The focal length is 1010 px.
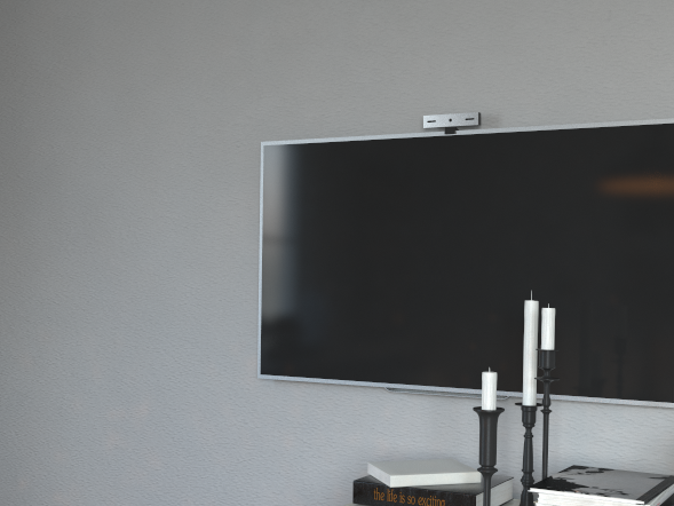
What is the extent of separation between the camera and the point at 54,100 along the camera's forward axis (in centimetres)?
304

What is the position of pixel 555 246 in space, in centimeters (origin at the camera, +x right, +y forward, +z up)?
(48, 224, 1)

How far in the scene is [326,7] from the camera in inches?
102

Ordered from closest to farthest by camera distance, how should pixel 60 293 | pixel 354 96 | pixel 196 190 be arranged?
pixel 354 96, pixel 196 190, pixel 60 293

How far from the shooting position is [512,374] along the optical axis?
2.27 metres

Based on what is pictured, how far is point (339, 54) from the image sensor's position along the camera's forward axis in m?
2.57

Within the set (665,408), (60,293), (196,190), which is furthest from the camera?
(60,293)

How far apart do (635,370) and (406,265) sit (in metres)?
0.59

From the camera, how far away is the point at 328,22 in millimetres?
2589

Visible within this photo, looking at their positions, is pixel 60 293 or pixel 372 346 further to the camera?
pixel 60 293

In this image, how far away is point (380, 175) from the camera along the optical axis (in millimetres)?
2460

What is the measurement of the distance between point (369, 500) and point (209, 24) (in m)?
1.38

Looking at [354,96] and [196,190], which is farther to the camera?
[196,190]

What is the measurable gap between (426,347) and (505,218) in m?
0.36

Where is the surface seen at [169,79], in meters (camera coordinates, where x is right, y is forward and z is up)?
(-0.46, 2.83, 0.47)

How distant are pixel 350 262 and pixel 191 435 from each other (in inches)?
27.4

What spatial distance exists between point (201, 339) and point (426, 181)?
789 mm

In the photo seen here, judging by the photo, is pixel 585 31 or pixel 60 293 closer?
pixel 585 31

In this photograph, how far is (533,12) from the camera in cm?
232

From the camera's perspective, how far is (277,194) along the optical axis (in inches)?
102

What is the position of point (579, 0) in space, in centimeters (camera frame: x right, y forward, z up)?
(54, 227, 56)

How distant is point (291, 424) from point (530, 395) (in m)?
0.79

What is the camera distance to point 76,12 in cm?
301
